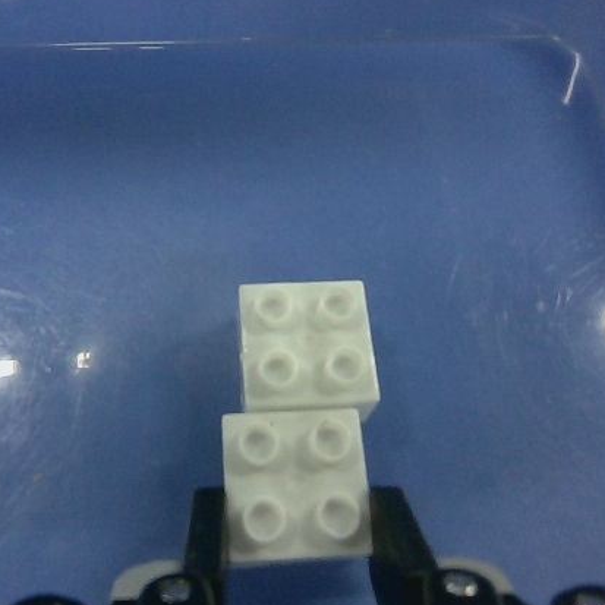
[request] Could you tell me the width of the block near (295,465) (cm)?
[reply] 3.0 cm or so.
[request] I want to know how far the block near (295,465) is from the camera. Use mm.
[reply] It's roughly 147 mm from the lens.
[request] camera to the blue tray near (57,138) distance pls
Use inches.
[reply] Roughly 8.5 in.
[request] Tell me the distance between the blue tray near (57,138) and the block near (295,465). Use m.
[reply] The distance is about 0.131 m.
